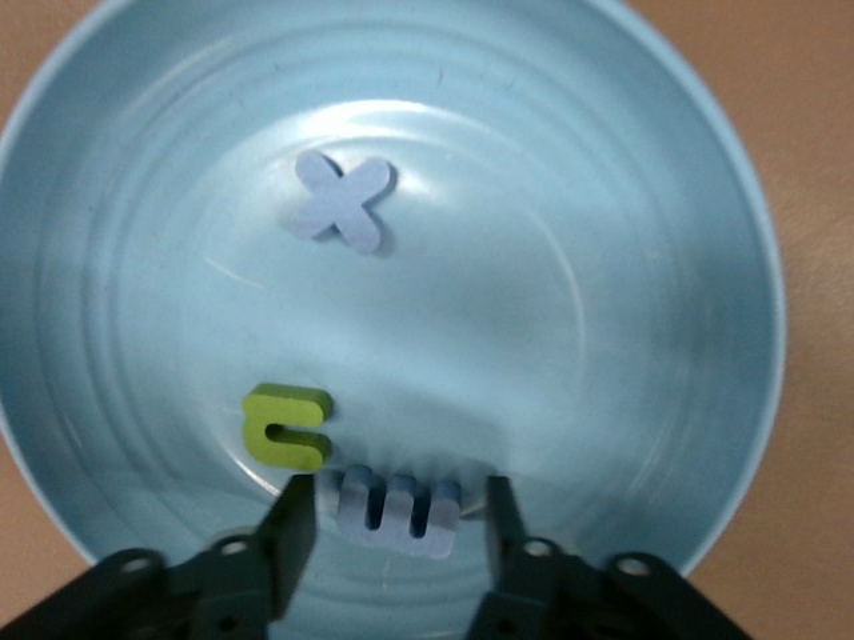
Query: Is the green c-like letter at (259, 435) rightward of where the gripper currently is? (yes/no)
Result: no
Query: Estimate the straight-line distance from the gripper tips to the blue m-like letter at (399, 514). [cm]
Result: 0.9 cm
